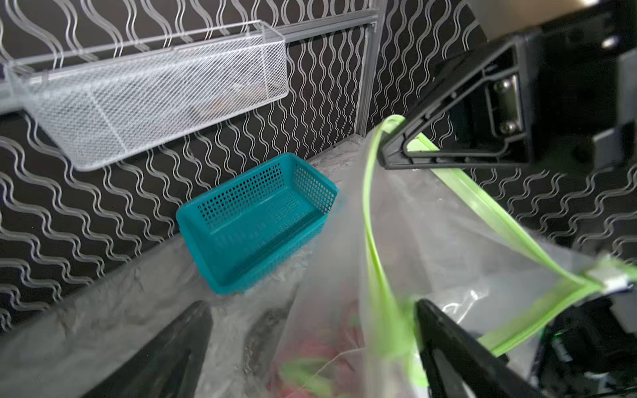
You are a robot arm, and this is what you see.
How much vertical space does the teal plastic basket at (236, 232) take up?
0.107 metres

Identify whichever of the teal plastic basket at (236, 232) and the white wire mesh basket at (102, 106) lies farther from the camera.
The teal plastic basket

